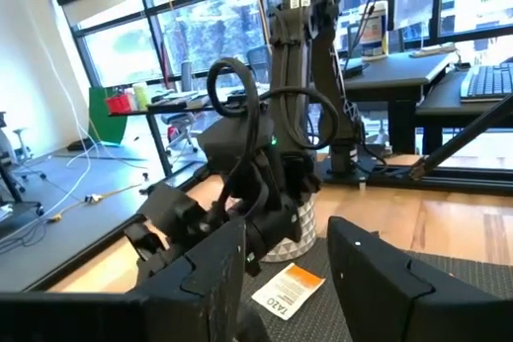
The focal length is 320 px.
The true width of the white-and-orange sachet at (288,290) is 8 cm.
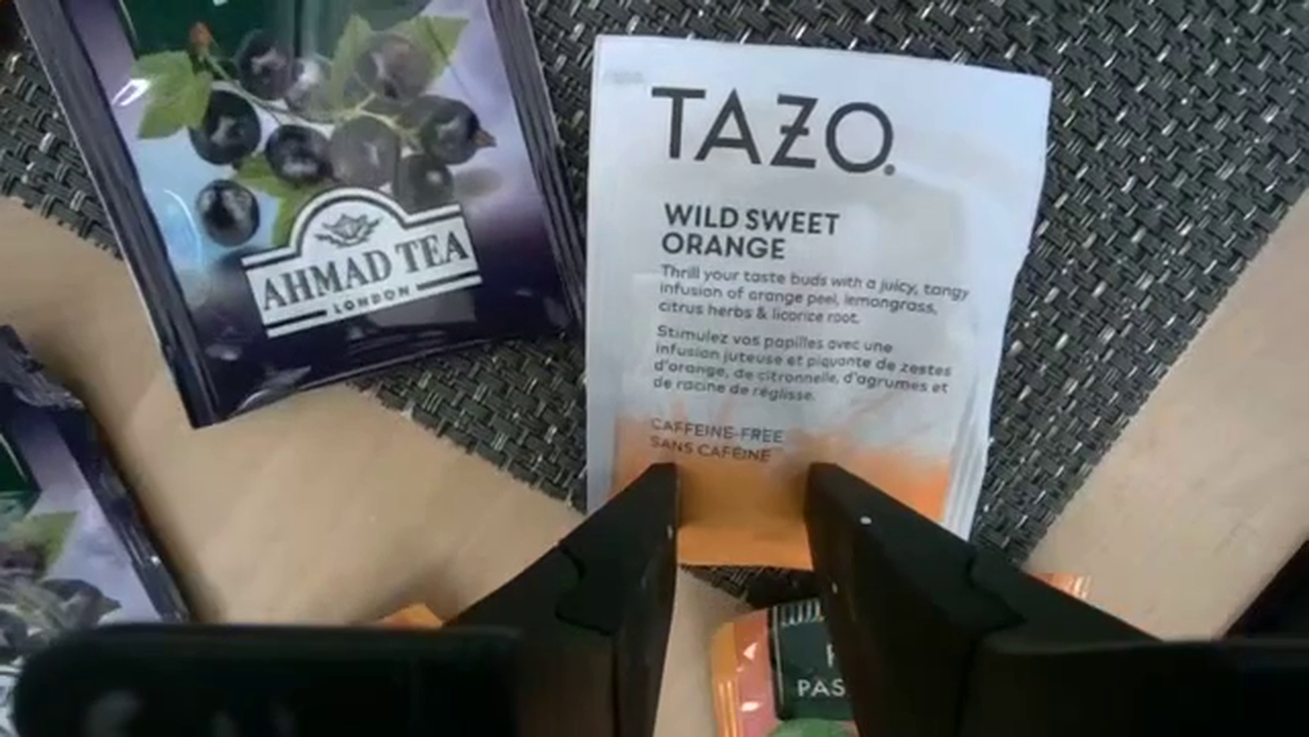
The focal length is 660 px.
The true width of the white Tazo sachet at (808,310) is 7 cm.
